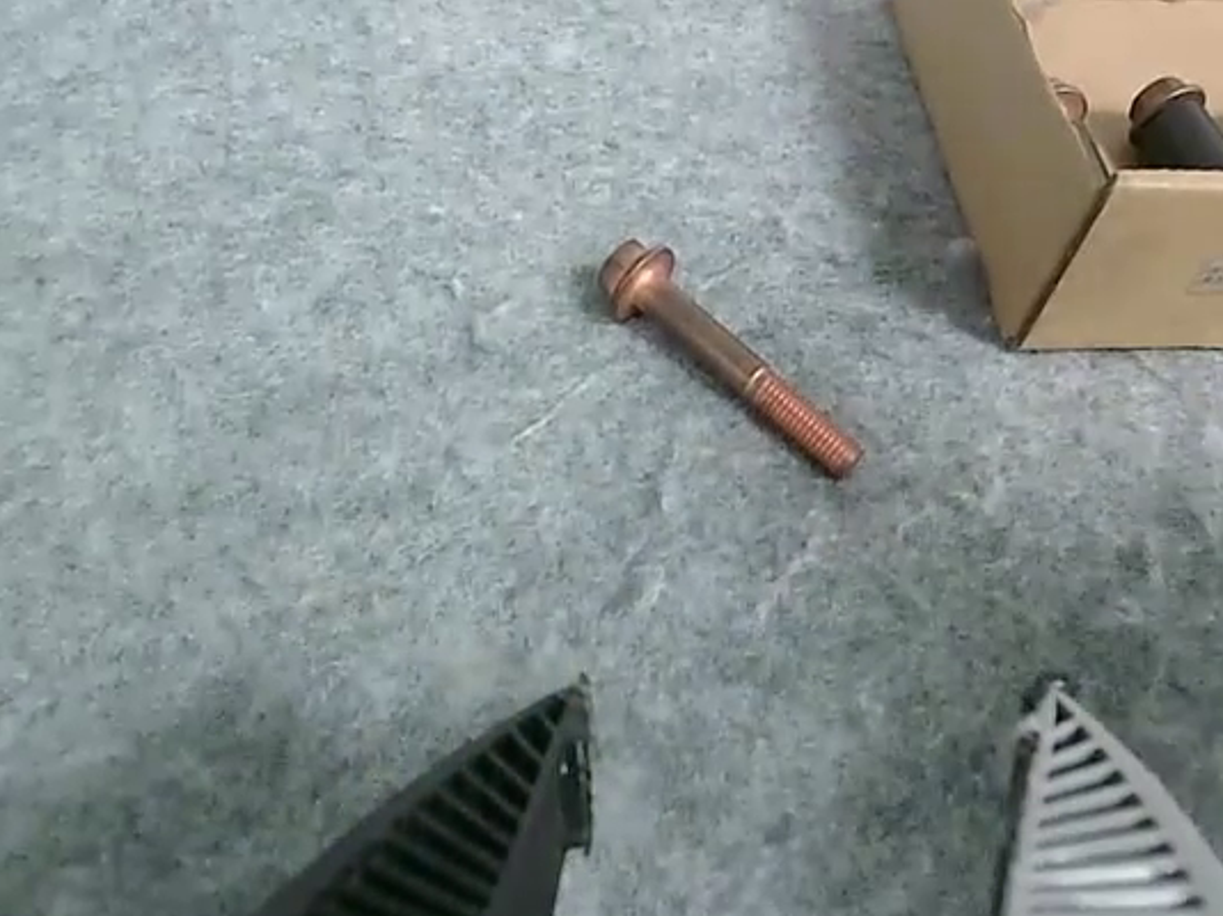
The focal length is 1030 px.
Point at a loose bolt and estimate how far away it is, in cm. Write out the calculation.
Pixel: (729, 360)
Opposite edges: (612, 253), (835, 477)
Apparent span = √((835 - 612)² + (477 - 253)²) = 316 px
Actual span ≈ 7.6 cm
Depth = focal length · actual span / apparent span = 1030 · 7.6 / 316 = 24.8 cm
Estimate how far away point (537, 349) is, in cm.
24.7
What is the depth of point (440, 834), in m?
0.102
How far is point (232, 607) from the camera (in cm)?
20.6
